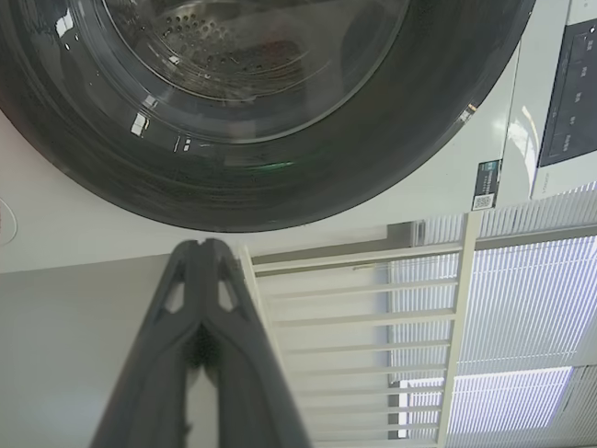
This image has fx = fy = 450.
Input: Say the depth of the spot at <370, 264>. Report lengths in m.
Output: 1.73 metres, roughly.
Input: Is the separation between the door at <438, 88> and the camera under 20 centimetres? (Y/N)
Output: N
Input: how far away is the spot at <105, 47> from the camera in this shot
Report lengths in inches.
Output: 15 inches, roughly.
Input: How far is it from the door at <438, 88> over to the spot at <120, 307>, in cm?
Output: That's roughly 89 centimetres.
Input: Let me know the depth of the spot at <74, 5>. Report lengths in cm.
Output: 36 centimetres or so.
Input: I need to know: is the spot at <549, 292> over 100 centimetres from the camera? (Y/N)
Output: Y
